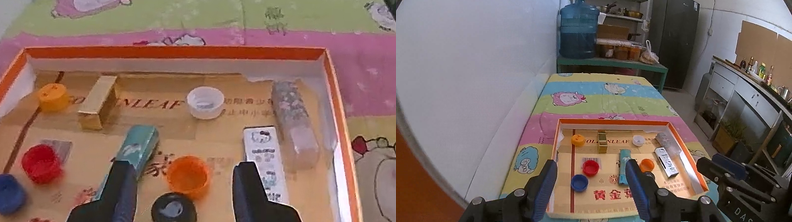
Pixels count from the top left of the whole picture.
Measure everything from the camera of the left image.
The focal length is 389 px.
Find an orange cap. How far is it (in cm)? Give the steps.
Pixel: (188, 176)
Edge pixels: (168, 165), (210, 185)
Apparent size = sqrt((210 - 168)^2 + (185 - 165)^2) = 47 px
Real size ≈ 3.3 cm
Depth = focal length * real size / apparent size = 389 * 3.3 / 47 = 27.3 cm
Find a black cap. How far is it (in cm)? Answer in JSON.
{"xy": [174, 215], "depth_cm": 24.0}
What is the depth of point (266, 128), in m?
0.289
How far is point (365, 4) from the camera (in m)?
0.455
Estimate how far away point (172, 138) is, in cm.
30.5
